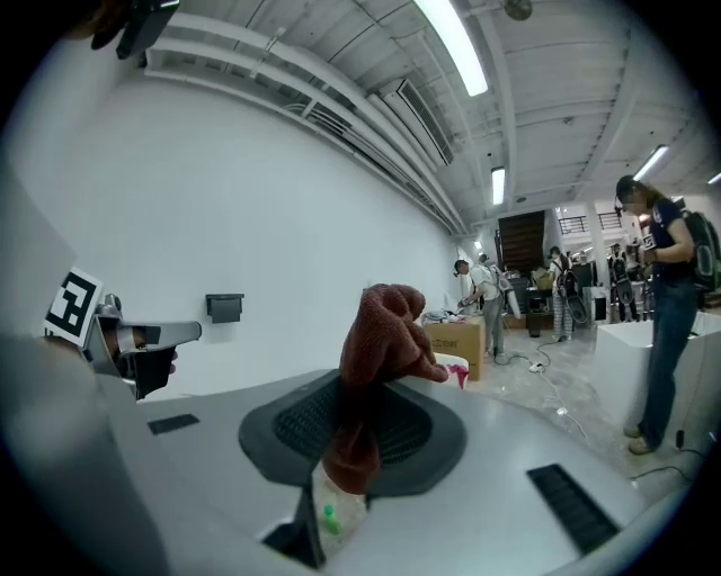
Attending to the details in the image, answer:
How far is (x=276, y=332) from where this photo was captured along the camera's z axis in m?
0.94

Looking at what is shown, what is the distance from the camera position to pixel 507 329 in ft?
10.17

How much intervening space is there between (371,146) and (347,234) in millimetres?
1155

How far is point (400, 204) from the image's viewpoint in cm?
236.9

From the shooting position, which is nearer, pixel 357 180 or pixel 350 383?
pixel 350 383

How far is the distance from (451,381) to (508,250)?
15.691 feet

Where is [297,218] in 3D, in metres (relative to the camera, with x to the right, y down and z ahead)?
(-0.440, -0.492, 1.136)

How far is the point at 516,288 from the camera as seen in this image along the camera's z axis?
312.8 cm

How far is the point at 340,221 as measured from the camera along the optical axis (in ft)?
4.75

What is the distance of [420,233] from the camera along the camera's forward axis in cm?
275.6

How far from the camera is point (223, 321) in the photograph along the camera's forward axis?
667mm

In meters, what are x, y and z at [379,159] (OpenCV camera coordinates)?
(0.241, -1.593, 1.822)

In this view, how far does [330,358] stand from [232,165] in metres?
1.48

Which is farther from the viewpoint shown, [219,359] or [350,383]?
[219,359]

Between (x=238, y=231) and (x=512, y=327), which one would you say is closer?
(x=238, y=231)

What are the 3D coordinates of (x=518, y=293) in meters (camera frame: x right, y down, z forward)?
(3.652, 0.126, 3.095)

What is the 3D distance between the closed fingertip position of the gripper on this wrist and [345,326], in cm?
125.9

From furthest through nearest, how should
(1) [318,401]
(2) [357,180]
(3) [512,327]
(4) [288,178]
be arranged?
(3) [512,327]
(2) [357,180]
(4) [288,178]
(1) [318,401]

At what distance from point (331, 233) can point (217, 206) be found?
0.83m

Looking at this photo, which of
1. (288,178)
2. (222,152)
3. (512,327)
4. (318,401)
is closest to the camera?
(318,401)

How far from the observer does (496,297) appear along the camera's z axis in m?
2.09

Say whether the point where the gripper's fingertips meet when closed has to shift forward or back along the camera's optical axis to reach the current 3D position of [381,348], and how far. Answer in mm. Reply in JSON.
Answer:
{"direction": "back", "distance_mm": 21}

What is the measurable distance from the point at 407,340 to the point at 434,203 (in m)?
3.45

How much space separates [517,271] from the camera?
12.301 feet

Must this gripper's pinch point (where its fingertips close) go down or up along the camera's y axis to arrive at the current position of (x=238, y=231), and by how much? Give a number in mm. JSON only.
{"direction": "up", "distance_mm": 378}

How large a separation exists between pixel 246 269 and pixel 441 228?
4158mm

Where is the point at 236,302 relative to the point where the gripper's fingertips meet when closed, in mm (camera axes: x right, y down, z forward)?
(-584, 16, 609)
